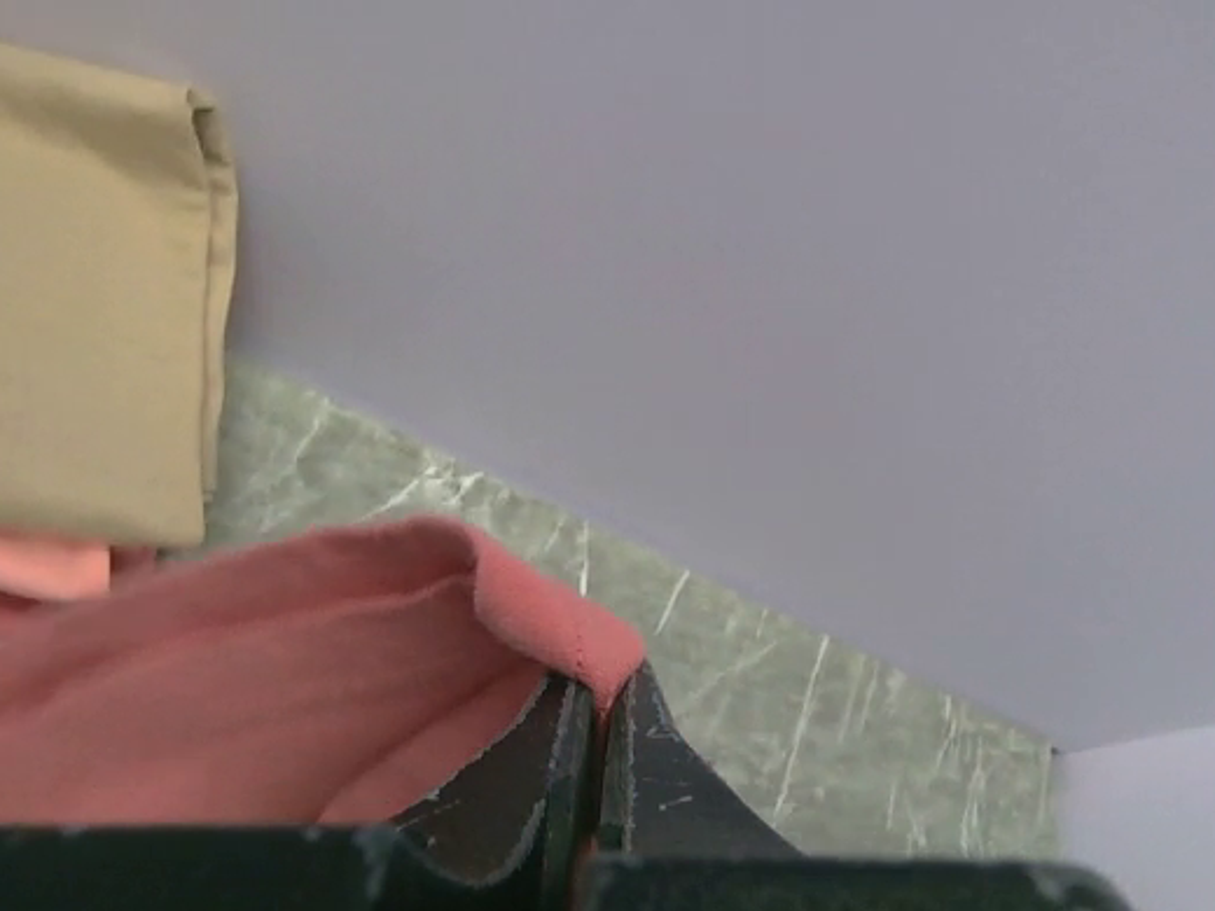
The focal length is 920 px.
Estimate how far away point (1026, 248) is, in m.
0.415
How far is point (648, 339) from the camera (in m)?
0.498
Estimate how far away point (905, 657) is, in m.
0.793
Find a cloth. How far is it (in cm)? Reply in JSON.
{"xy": [68, 185], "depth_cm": 40.2}
